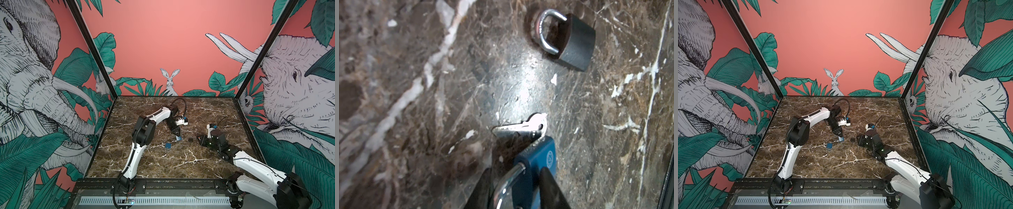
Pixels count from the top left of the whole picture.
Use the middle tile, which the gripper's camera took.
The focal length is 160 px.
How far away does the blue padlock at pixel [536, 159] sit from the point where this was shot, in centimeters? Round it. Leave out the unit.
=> 10
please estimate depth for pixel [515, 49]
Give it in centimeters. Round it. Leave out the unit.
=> 10
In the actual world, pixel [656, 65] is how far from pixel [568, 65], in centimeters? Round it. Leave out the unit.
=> 15
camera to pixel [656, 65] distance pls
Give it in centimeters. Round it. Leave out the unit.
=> 18
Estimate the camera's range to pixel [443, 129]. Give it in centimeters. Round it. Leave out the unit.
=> 10
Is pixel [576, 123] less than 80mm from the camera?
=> no
